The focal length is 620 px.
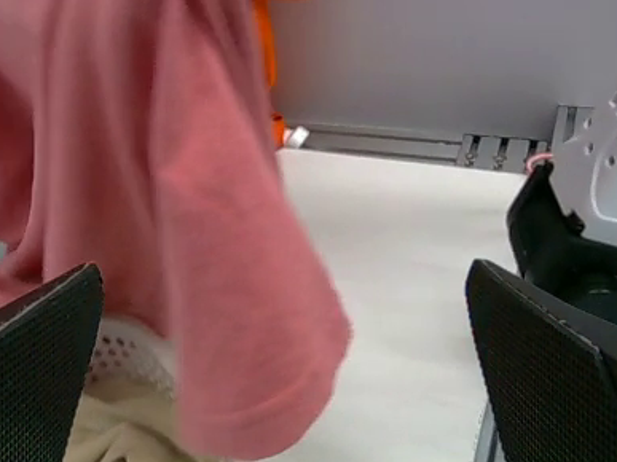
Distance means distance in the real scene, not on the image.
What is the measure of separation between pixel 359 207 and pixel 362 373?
0.629 ft

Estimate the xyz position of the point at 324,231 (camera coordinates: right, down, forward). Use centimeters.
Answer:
(1.5, 0.0, 60.6)

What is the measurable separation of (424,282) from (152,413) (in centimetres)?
25.7

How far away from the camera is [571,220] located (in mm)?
353

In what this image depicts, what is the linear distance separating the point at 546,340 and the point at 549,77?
23.92 inches

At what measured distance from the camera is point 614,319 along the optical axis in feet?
1.178

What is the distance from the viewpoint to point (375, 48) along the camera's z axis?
68.6 cm

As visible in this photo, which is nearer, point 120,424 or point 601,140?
point 601,140

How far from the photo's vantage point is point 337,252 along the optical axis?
583mm

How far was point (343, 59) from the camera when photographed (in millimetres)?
707

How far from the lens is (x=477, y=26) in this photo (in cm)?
63.5

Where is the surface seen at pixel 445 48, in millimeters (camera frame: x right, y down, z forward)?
(146, -195, 662)

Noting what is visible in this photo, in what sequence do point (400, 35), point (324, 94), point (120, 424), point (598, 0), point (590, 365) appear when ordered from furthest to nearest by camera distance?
point (324, 94)
point (400, 35)
point (598, 0)
point (120, 424)
point (590, 365)

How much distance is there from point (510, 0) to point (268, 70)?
265 mm

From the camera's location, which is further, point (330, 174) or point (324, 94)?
point (324, 94)

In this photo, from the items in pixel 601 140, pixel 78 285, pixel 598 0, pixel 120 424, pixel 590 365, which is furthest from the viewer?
pixel 598 0

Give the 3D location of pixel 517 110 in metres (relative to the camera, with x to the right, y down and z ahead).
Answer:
(0.230, -0.133, 0.687)

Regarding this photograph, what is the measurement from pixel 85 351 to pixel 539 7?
0.591 meters

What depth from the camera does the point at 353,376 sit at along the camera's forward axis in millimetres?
483

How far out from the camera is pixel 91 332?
14.6cm

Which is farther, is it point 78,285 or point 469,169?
point 469,169

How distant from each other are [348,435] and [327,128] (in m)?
0.404

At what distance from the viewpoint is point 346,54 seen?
2.303 ft
